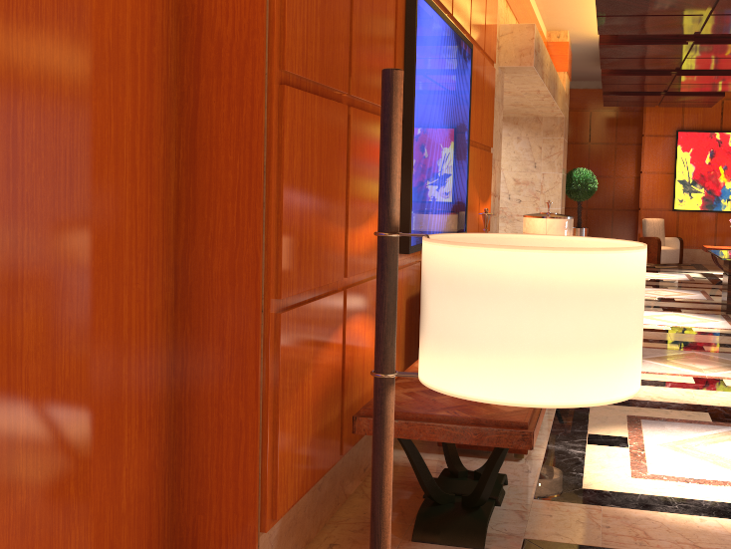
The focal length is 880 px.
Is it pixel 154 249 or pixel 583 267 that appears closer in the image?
pixel 583 267

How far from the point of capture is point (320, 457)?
145 inches

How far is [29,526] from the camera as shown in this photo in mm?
2458

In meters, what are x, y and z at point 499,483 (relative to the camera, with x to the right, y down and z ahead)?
(0.64, 1.00, 4.21)

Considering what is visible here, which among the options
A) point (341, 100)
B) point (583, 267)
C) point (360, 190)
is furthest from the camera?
point (360, 190)

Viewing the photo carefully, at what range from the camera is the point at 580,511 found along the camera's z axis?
13.5ft

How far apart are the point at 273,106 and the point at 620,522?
8.05 feet

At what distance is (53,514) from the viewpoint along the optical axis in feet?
8.40

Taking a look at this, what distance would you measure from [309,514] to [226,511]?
24.2 inches

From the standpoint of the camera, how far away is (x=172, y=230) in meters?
3.14

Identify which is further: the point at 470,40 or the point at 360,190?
the point at 470,40

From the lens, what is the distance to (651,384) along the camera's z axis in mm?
6863

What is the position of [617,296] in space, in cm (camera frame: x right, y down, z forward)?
(31, 3, 106)

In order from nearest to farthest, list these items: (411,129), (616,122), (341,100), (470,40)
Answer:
(341,100)
(411,129)
(470,40)
(616,122)

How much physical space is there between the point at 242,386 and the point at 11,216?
109 centimetres

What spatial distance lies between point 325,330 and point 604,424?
2.73 metres

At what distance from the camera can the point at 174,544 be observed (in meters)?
3.26

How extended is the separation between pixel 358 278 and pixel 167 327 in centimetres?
122

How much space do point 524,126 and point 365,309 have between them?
11.3 metres

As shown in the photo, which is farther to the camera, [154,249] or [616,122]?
[616,122]

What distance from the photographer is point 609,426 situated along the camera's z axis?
5.60m

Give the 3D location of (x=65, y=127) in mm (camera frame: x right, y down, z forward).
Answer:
(-834, -411, 2505)

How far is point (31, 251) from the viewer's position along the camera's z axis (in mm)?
2395
